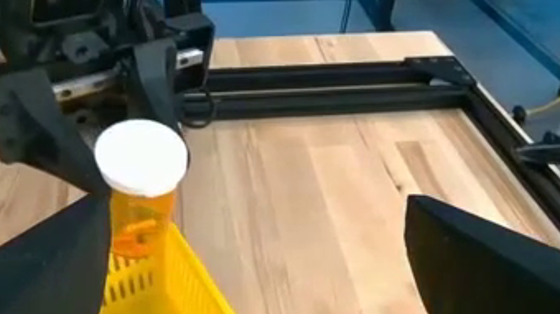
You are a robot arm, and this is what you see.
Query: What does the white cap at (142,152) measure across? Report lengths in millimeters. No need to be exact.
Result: 44mm
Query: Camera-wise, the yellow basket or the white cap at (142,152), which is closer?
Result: the white cap
